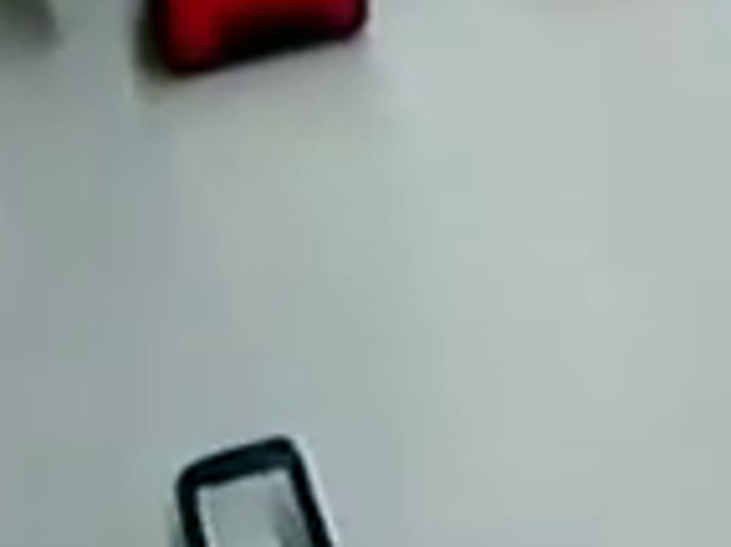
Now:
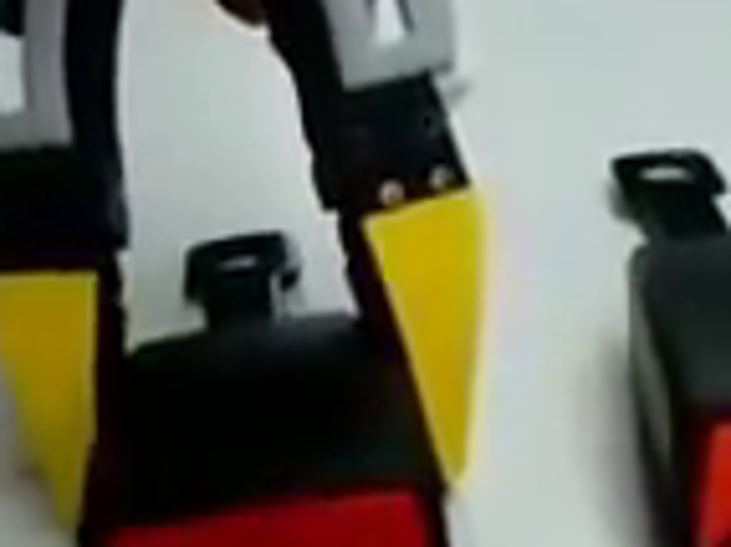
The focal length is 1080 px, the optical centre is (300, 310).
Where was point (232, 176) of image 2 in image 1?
out of view
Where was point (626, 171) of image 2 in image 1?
out of view
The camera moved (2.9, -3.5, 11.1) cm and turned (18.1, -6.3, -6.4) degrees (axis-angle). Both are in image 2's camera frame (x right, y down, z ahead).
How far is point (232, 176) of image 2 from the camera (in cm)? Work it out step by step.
In image 1: out of view, so can't triangulate
Estimated depth ≈ 33.5 cm
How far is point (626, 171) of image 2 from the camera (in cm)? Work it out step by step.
In image 1: out of view, so can't triangulate
Estimated depth ≈ 27.5 cm
